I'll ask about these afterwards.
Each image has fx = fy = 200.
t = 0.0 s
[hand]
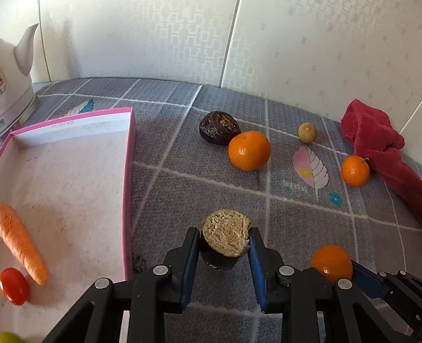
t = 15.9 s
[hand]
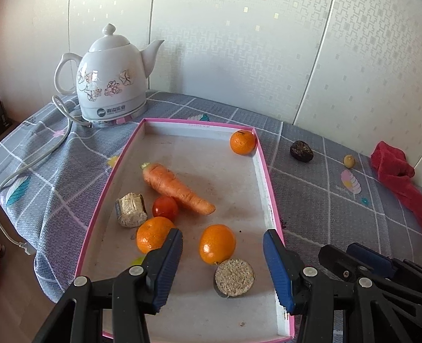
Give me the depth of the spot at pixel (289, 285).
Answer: Somewhere near 6.6 centimeters.
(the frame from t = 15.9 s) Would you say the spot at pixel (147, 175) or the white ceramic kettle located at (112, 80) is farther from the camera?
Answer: the white ceramic kettle located at (112, 80)
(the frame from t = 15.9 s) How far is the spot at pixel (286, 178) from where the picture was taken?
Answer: It's roughly 27.7 centimeters from the lens.
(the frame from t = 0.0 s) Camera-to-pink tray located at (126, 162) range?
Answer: Roughly 13.9 centimeters from the viewpoint.
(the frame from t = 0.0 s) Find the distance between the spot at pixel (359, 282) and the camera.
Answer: 10.0 centimeters or so.
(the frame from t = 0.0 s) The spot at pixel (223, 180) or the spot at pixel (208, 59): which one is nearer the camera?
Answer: The closer one is the spot at pixel (223, 180).
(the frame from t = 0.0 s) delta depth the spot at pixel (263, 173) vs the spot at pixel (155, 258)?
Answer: Roughly 6.4 centimeters farther from the camera.
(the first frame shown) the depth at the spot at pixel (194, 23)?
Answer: Close to 22.1 centimeters.
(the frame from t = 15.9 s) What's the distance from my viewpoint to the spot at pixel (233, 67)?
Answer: Maybe 38.5 centimeters.
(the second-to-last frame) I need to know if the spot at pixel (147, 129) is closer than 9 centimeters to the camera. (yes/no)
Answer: no
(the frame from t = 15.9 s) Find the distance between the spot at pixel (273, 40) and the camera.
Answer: Looks like 31.7 centimeters.
